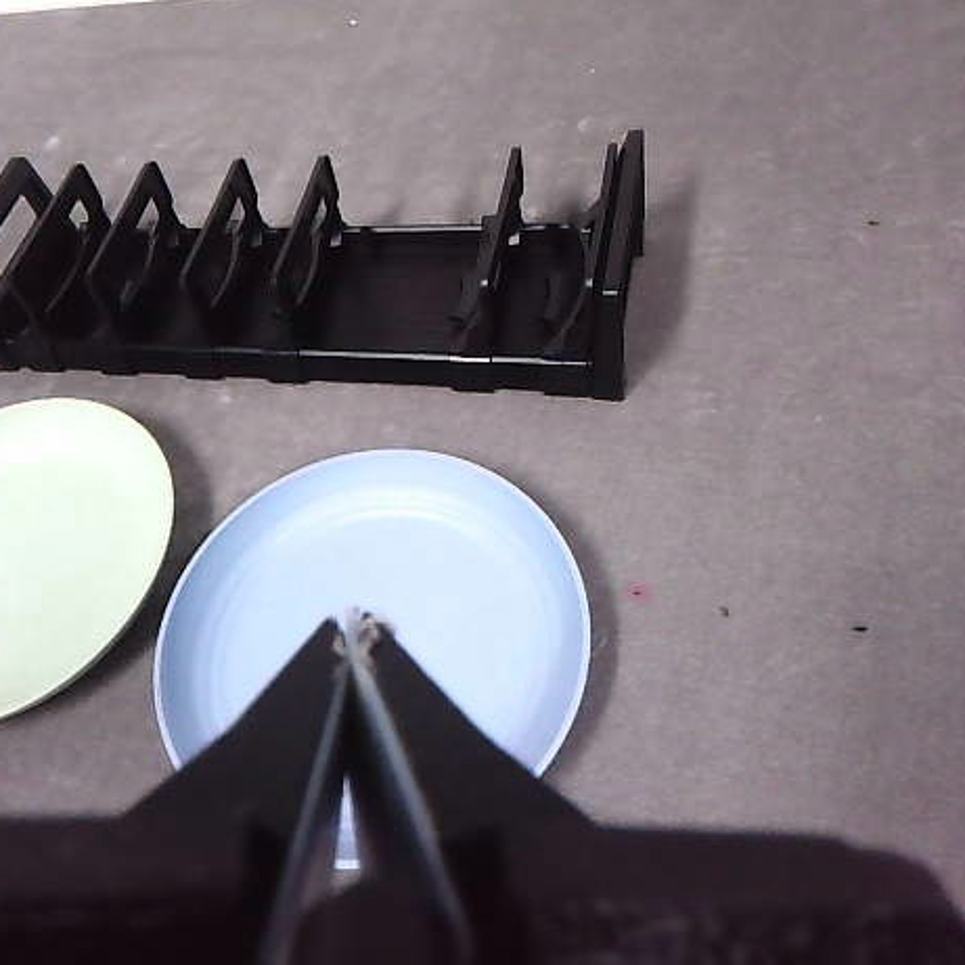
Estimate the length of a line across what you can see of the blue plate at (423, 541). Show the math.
Physical size: about 19.9 cm
Edges: (169, 605), (588, 613)
Apparent size = sqrt((588 - 169)^2 + (613 - 605)^2) = 419 px
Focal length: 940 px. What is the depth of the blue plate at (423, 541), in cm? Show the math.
Distance from the camera = focal length * physical size / apparent size = 940 * 19.9 / 419 = 44.6 cm
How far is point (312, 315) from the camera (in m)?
0.568
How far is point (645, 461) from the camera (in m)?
0.470
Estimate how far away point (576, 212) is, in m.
0.580
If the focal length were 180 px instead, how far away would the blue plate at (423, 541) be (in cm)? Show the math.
Distance from the camera = focal length * physical size / apparent size = 180 * 19.9 / 419 = 8.5 cm
